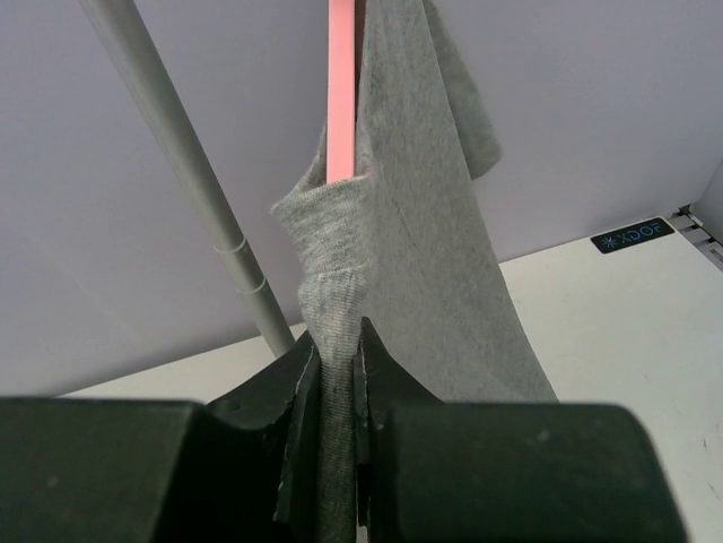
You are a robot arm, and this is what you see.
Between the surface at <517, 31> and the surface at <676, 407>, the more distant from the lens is the surface at <676, 407>.
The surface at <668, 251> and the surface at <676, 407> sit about twenty-three centimetres from each other.
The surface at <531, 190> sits fifty-five centimetres from the camera.
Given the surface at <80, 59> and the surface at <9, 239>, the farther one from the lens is the surface at <9, 239>.
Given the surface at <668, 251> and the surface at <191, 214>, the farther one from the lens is the surface at <668, 251>.
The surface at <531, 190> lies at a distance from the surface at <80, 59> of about forty-eight centimetres.
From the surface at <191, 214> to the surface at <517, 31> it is thirty-six centimetres.
